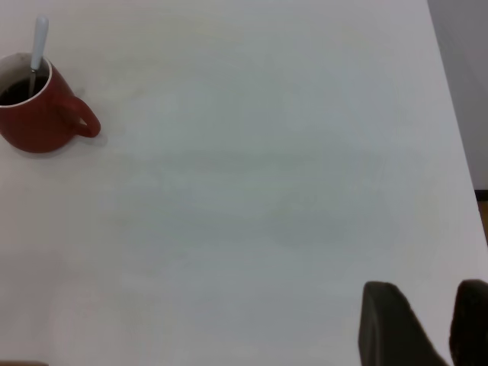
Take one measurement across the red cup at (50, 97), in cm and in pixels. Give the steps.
Physical size ≈ 10.8 cm
Edge pixels: (50, 62), (50, 151)
Size in the image = 151 - 62 = 89 px
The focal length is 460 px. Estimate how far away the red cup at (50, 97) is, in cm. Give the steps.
Depth = focal length · physical size / size in the image = 460 · 10.8 / 89 = 55.8 cm
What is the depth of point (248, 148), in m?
0.566
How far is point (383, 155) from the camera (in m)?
0.559
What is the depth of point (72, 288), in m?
0.483
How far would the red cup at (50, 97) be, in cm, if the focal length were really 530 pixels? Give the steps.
Depth = focal length · physical size / size in the image = 530 · 10.8 / 89 = 64.3 cm
